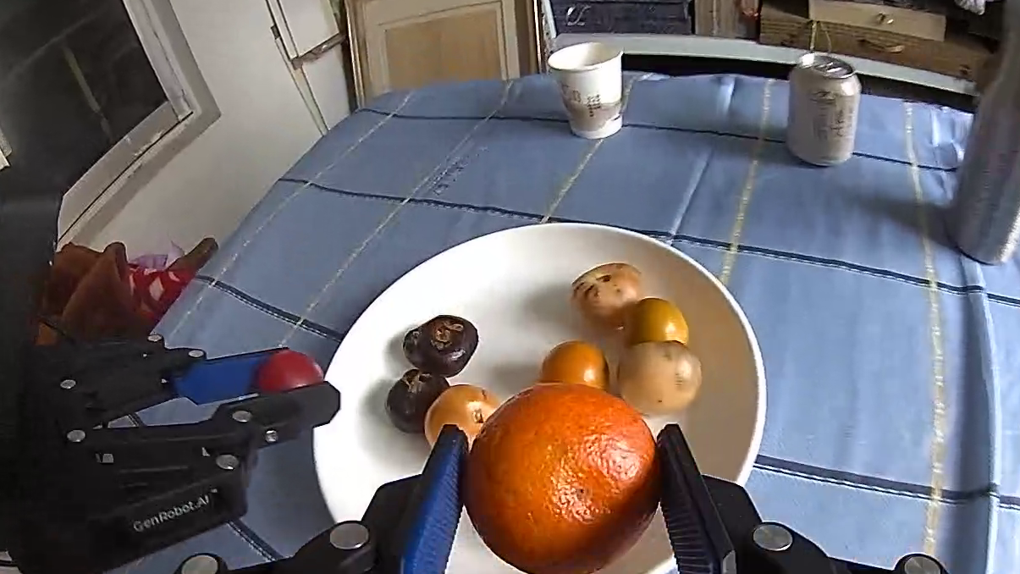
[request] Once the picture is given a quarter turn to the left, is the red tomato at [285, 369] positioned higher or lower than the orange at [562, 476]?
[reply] Lower
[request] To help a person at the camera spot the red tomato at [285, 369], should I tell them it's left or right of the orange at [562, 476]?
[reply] Left
